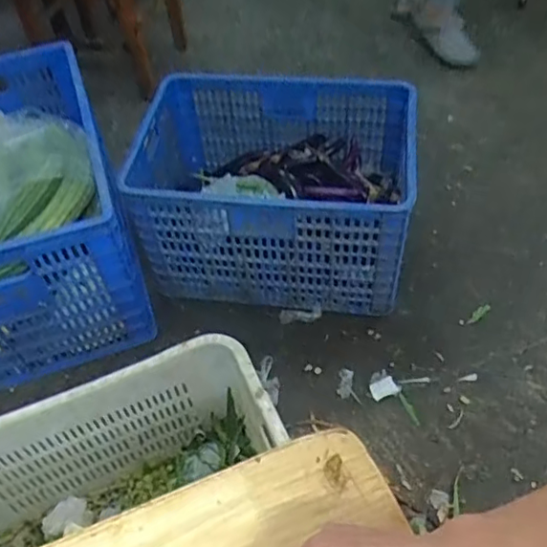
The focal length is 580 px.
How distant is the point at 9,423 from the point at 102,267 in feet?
1.13

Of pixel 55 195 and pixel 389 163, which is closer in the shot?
pixel 55 195

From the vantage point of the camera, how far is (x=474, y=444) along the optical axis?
1.16 meters

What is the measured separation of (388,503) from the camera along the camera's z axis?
380mm

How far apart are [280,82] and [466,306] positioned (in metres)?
0.69

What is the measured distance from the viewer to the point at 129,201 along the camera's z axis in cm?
121.0

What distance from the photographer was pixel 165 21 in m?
1.99

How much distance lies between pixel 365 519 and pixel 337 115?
4.001 ft

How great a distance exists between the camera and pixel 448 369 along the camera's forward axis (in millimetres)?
1274

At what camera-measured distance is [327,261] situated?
1265mm

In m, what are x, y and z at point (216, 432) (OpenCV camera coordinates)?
(-0.109, 0.305, 1.117)

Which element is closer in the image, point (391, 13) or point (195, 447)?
point (195, 447)

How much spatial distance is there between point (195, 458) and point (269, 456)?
0.68 meters

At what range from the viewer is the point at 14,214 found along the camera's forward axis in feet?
3.80

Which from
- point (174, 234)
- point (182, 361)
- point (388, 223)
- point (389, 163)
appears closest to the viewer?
point (182, 361)

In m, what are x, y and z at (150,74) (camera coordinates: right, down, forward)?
(-0.407, -0.660, 1.931)

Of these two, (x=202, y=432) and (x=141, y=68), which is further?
(x=141, y=68)

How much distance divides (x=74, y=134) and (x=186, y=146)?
0.29m

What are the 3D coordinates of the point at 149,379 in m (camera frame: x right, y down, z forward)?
(-0.216, 0.184, 1.018)

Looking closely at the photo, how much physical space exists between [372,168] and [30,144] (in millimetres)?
838

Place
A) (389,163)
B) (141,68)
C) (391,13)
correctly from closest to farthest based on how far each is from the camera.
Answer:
(389,163)
(141,68)
(391,13)

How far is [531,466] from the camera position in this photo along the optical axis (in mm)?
1120

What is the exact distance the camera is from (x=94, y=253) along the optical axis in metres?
1.12
